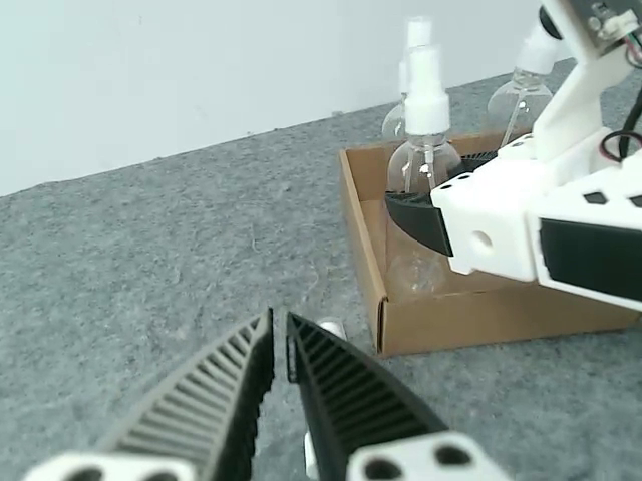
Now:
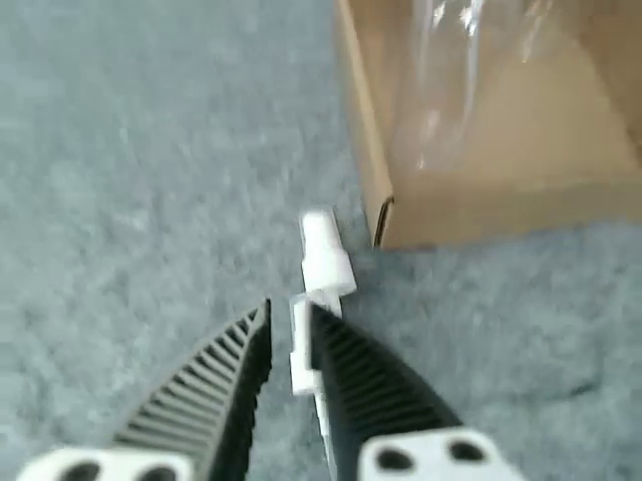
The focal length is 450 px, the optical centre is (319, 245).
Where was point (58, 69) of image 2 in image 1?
[132, 229]
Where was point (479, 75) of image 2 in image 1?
hidden
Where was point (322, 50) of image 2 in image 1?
[334, 213]
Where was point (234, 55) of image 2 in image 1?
[267, 218]
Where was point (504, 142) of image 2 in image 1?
[481, 274]
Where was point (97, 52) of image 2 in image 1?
[164, 218]
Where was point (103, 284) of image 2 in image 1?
[145, 387]
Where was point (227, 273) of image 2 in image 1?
hidden
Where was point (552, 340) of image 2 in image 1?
[543, 431]
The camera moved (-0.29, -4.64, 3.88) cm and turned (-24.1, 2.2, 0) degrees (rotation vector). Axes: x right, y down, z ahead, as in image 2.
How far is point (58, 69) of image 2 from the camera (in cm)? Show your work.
Same point in image 1: (132, 229)
Lens distortion: small
Corrected for the turn = (132, 229) rotated by (24.1, -2.2, 0) degrees = (88, 22)
Shift in y = 22 - 69 = -47 px
Pixels from centre = 22 - 245 = -223 px
Depth = (focal length * move down - pixels from centre * move ahead) / shift = (450 * (-4.64) - (-223) * 3.88) / (-47) = (-2088 - (-865.24)) / (-47) = -1222.76 / (-47) = 26.0 cm
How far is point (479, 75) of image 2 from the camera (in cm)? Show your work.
Same point in image 1: hidden, so can't triangulate
Depth by eye: about 23.7 cm
